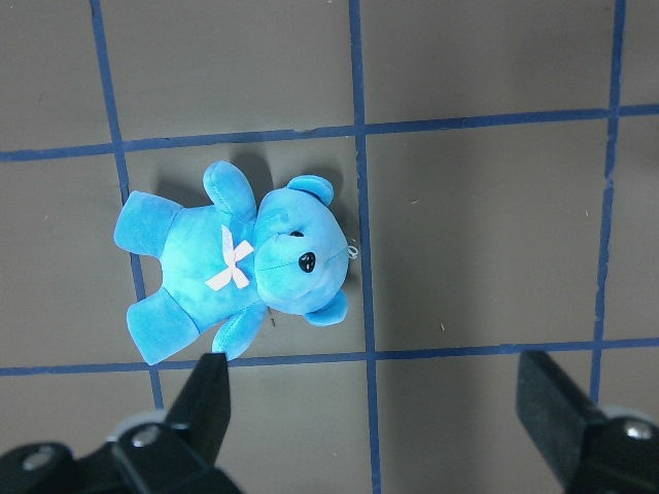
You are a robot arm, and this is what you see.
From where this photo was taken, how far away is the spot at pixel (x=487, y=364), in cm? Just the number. 49.8
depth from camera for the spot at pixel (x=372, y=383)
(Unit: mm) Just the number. 506
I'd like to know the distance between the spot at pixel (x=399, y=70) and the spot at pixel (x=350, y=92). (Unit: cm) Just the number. 5.0
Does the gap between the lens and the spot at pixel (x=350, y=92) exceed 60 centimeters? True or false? false
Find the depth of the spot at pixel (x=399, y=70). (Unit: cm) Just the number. 45.0
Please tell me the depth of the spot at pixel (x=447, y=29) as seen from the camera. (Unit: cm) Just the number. 44.4
